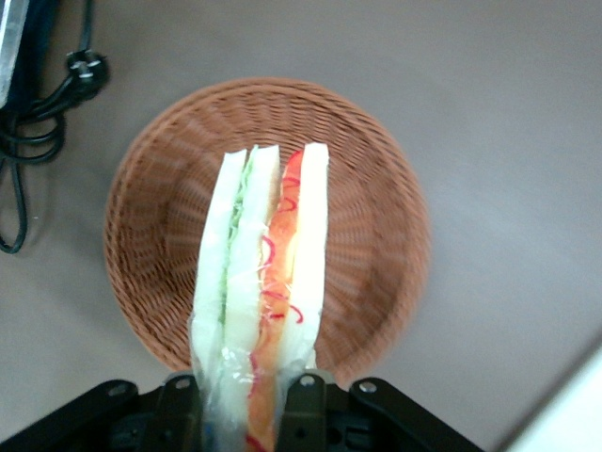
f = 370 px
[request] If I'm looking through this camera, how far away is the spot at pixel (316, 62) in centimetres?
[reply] 35.8 centimeters
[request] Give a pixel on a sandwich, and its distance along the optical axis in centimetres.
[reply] (268, 254), 12.8 centimeters
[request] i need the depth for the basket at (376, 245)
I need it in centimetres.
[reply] 35.7 centimeters
